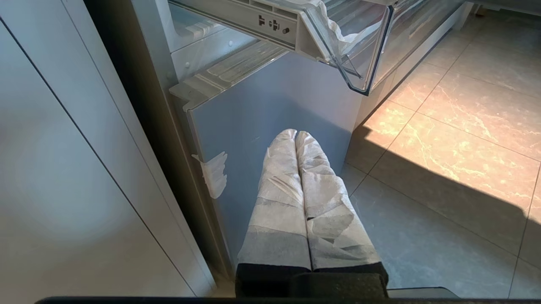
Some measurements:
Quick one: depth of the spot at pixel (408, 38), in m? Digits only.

1.274

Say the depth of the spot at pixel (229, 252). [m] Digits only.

0.647

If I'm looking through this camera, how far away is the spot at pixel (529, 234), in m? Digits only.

1.058

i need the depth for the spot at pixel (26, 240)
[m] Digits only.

0.324

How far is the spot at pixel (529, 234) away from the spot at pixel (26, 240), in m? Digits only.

1.496

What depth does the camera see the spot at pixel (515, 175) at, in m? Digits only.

1.248

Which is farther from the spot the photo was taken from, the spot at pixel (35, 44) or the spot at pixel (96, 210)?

spot at pixel (96, 210)

